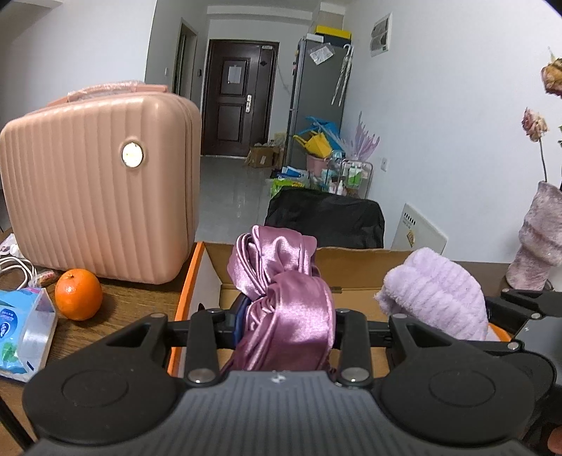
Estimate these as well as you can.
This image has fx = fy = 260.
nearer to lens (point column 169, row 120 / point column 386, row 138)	point column 169, row 120
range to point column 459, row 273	15cm
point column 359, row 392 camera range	5cm
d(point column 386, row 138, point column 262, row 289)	178cm
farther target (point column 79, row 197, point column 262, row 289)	point column 79, row 197
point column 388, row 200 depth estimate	158cm
